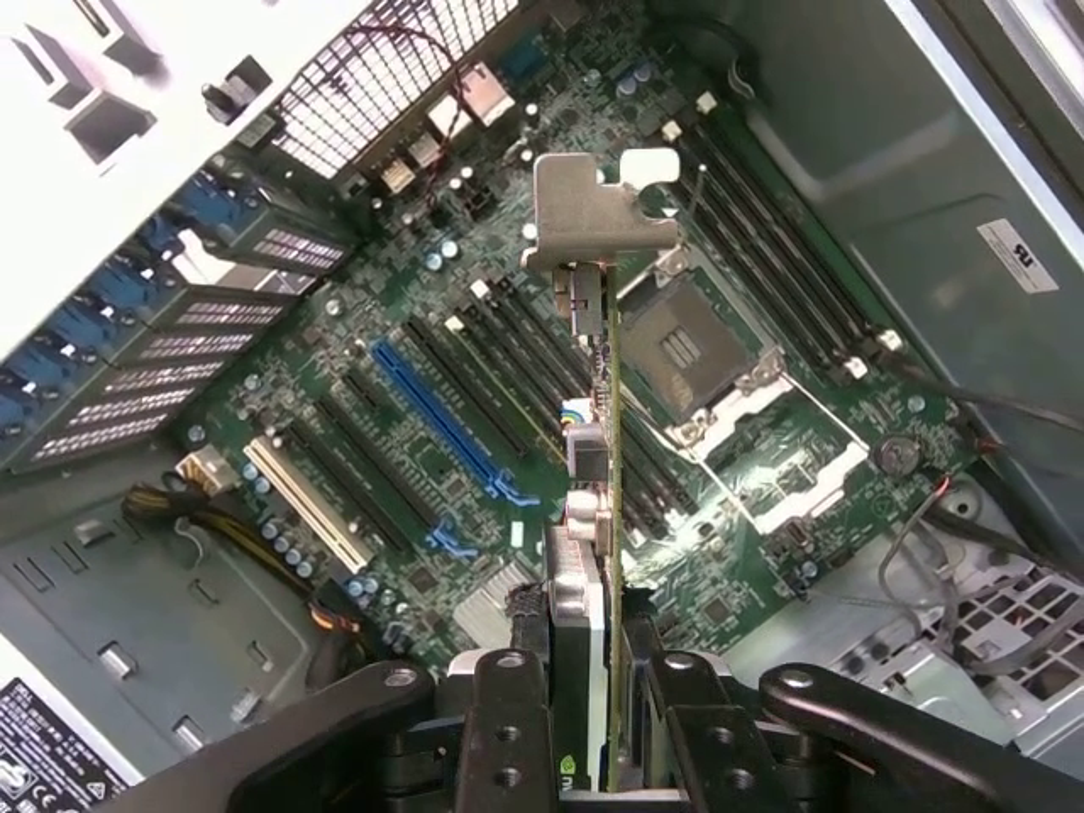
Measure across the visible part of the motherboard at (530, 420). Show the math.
Real size ≈ 31.2 cm
Endpoints: (325, 582), (803, 206)
Size in pixels = √((803 − 325)² + (582 − 206)²) = 608 px
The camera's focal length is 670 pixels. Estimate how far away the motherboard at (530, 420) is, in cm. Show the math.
Depth = focal length × real size / size in pixels = 670 × 31.2 / 608 = 34.4 cm
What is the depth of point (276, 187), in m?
0.24
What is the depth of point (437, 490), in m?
0.35
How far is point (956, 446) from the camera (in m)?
0.34
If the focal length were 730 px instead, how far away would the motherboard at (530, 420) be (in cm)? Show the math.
Depth = focal length × real size / size in pixels = 730 × 31.2 / 608 = 37.5 cm
